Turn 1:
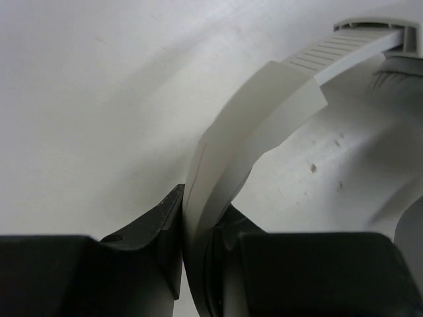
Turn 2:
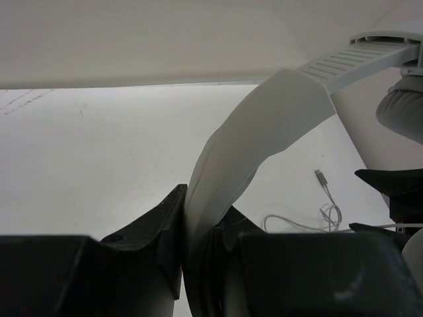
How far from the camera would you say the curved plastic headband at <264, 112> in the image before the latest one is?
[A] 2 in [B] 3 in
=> [B]
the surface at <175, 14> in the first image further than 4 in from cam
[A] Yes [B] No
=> [A]
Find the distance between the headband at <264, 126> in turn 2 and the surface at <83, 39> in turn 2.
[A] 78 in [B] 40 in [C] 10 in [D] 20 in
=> [D]
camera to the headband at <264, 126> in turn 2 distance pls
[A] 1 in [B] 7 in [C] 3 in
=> [C]
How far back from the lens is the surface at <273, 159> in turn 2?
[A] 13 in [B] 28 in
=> [B]
